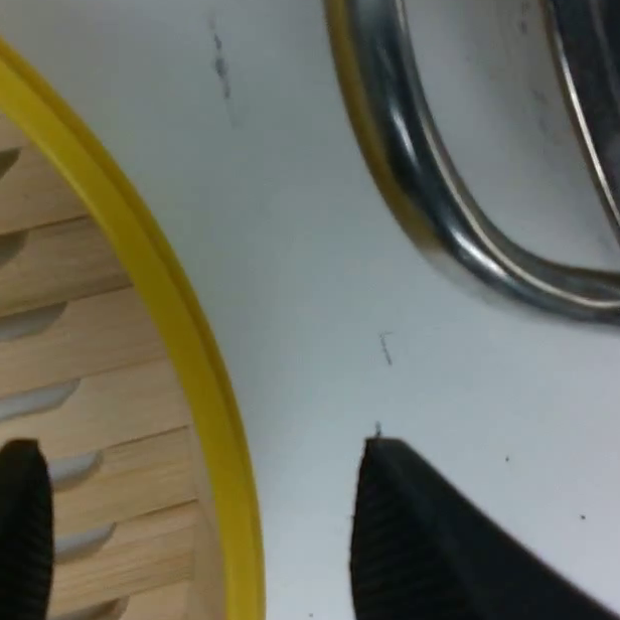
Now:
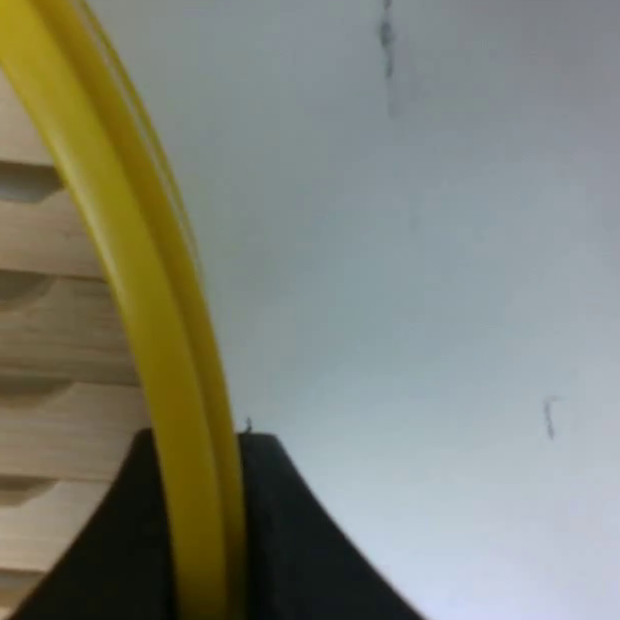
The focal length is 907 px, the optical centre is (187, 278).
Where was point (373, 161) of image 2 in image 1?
[224, 159]
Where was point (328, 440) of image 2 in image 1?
hidden
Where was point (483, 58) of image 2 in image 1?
[294, 77]
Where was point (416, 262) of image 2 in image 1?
[267, 233]
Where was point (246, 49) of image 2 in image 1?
[117, 85]
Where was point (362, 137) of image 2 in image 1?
[213, 142]
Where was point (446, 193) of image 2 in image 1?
[282, 179]
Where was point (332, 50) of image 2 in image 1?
[182, 80]
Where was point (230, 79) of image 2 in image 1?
[109, 107]
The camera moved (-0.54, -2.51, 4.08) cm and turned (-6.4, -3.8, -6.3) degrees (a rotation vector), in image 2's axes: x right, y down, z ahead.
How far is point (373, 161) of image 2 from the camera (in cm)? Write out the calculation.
Match in image 1: (224, 159)
Lens distortion: small
With the camera's turn undone = (224, 159) rotated by (6.4, 3.8, 6.3) degrees = (305, 62)
Disparity in y = 62 - 161 = -99 px
Pixels from centre = 62 - 278 = -216 px
Depth = (focal length · move down - pixels from centre · move ahead) / disparity = (907 · (-2.51) - (-216) · 4.08) / (-99) = (-2276.57 - (-881.28)) / (-99) = -1395.29 / (-99) = 14.1 cm
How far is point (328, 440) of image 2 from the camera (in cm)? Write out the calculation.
Match in image 1: hidden, so can't triangulate
Depth ≈ 15.0 cm
